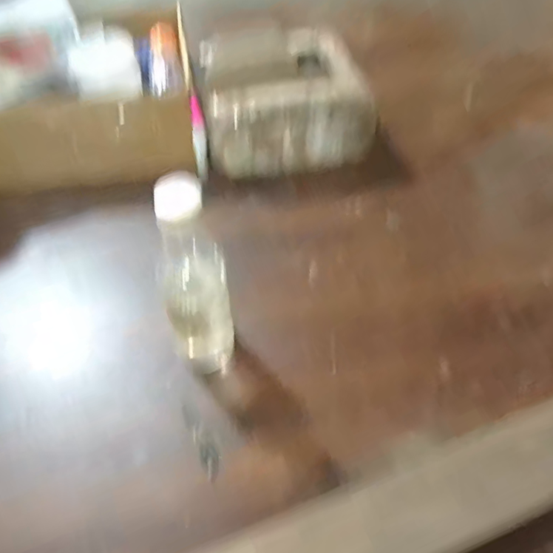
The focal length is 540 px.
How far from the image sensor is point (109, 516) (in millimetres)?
477

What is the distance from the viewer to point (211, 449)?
1.686 feet

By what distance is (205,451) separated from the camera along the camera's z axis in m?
0.512

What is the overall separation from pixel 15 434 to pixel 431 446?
1.311ft

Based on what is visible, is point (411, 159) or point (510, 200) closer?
point (510, 200)

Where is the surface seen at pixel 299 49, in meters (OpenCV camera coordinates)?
(0.032, -0.310, 0.735)

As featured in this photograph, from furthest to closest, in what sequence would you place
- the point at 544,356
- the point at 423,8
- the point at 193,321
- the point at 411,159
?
the point at 423,8
the point at 411,159
the point at 544,356
the point at 193,321

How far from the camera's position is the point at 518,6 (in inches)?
45.09

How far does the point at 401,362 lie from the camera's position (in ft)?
1.885

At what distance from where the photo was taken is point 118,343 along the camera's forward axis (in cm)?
58.8

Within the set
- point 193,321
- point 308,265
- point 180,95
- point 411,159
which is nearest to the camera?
point 193,321

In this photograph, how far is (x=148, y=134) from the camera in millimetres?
740

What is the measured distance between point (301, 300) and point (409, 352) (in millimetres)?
133

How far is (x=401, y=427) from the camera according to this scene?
1.725 feet

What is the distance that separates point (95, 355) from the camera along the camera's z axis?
57.9 cm

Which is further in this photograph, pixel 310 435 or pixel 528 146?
pixel 528 146

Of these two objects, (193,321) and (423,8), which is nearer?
(193,321)

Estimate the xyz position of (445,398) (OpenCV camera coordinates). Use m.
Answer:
(0.171, 0.124, 0.547)

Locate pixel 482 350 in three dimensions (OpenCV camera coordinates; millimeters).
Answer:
(223, 80, 586)

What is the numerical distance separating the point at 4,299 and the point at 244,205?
31.1 cm

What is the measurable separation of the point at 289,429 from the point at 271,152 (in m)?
0.378

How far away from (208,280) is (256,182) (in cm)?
27.9

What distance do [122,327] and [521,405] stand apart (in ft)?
1.400
